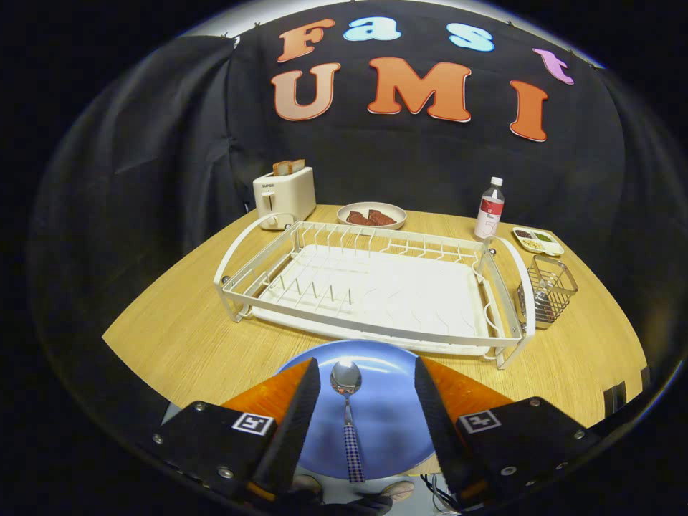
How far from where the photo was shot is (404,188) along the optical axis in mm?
785

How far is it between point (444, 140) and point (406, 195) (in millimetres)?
274

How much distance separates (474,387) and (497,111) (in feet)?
2.91

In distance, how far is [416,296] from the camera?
359 mm

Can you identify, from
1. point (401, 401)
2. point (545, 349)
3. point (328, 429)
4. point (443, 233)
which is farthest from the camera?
point (443, 233)

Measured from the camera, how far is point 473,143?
2.010 ft

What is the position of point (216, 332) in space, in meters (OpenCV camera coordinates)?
(-0.187, 0.119, 0.289)

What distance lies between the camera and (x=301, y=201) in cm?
60.6

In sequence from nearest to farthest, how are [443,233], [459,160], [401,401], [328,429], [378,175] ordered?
[328,429], [401,401], [443,233], [459,160], [378,175]

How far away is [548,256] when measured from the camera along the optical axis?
1.457ft

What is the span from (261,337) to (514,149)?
0.93 metres

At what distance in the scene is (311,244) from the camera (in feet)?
1.74

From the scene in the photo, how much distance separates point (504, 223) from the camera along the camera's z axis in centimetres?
66.3

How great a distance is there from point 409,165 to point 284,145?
49.8 cm

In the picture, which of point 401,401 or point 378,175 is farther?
point 378,175

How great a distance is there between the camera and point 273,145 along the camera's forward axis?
0.83 meters

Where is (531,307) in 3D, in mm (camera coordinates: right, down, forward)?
(187, 56, 175)

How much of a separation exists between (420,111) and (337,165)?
379 mm

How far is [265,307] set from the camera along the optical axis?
0.28 metres

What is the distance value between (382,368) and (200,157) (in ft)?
3.26

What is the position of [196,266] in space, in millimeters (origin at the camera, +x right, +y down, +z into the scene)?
(-353, 18, 479)

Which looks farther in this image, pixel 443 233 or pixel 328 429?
pixel 443 233

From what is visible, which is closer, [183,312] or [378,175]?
[183,312]
